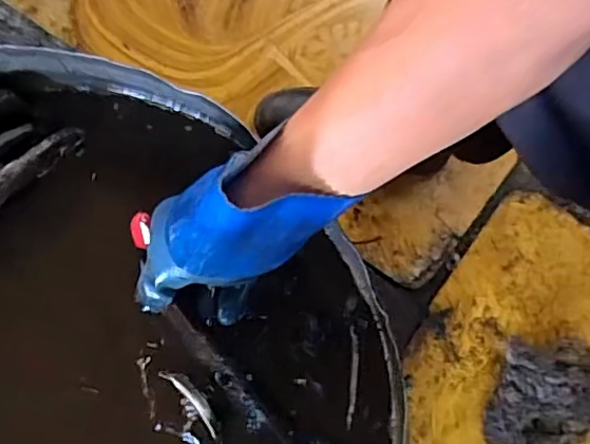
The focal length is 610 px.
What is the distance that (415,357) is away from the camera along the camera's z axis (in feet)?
2.75

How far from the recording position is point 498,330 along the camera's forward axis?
84.9 centimetres

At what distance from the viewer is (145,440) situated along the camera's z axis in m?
0.48

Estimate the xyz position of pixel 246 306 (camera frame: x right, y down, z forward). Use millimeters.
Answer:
(-40, 69, 498)

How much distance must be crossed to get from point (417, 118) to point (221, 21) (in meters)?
0.71

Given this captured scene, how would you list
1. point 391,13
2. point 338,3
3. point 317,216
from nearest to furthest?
point 391,13 < point 317,216 < point 338,3

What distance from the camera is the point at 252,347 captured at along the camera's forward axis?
49.0cm

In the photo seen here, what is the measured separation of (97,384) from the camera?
0.49 meters

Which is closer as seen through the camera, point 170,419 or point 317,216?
point 317,216

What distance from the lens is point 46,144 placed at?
49.8 cm

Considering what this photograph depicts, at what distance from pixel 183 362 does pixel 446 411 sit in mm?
475

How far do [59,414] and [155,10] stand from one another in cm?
67.4

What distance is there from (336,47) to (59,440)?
0.70 meters

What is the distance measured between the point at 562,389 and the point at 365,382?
0.41 m

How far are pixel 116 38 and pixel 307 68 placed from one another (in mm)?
299

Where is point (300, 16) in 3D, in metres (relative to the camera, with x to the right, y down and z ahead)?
(0.008, -0.328, 0.974)

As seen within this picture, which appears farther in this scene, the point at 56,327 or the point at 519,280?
the point at 519,280

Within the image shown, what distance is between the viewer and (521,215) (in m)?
0.88

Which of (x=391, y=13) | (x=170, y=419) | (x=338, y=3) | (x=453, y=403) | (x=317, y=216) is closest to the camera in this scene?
(x=391, y=13)

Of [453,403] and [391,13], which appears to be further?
[453,403]

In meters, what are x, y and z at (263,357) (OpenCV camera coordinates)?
(-0.026, 0.109, 0.490)

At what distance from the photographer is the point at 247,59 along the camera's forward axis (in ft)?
3.11

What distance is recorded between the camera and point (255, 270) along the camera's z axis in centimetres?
42.3
